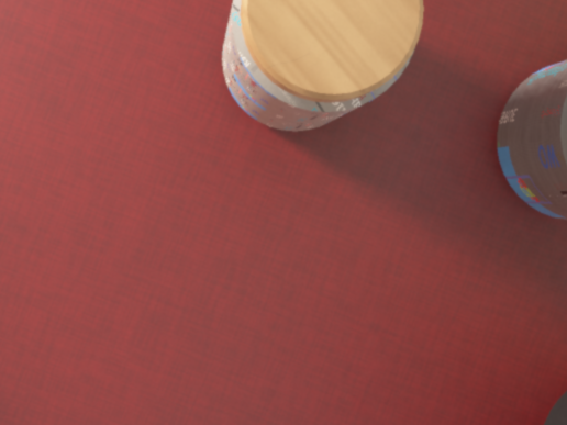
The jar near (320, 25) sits 356 mm from the camera.
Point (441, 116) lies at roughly 505 mm from the camera.
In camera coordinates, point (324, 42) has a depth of 356 mm.
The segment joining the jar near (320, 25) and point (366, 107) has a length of 149 mm.
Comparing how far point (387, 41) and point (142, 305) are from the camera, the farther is point (142, 305).
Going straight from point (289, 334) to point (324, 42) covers 194 mm.
